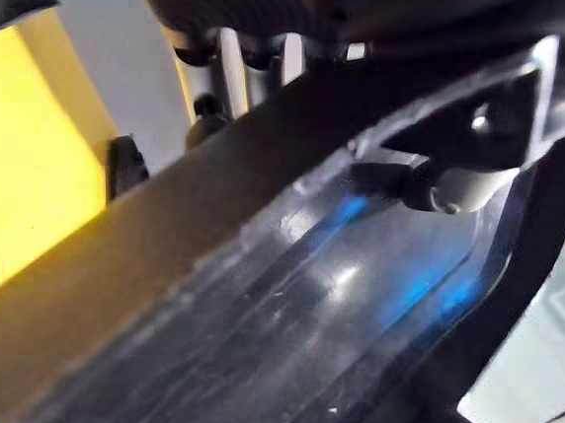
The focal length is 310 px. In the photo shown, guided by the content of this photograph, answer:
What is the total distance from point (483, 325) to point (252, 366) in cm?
16.4

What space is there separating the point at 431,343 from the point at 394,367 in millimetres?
31

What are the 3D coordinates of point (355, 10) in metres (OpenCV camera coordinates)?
(0.012, -0.033, 0.053)

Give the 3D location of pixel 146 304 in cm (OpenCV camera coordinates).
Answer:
(-2.0, 1.3, 4.5)

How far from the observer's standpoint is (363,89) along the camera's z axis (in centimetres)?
5.9

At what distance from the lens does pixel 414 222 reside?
12.5 centimetres

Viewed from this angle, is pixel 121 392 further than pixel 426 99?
Yes

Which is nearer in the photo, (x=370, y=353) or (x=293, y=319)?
(x=293, y=319)

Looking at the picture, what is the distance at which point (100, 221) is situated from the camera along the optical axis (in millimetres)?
63

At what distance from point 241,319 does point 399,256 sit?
0.072m

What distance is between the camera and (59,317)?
0.156 ft

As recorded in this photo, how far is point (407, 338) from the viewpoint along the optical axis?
16.6 cm

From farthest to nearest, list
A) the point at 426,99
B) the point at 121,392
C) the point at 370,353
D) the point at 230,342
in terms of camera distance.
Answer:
the point at 370,353
the point at 230,342
the point at 121,392
the point at 426,99

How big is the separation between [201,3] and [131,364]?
8.3 centimetres

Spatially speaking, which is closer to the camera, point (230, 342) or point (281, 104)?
point (281, 104)

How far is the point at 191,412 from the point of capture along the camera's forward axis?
0.113 m

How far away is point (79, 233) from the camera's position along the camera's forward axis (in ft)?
0.205

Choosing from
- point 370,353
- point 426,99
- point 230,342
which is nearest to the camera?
point 426,99

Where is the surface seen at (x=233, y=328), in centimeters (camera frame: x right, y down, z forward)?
(-1.7, 4.2, 10.9)

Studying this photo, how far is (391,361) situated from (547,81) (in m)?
0.157

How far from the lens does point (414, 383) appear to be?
184 millimetres

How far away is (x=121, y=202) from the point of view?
6.5 centimetres
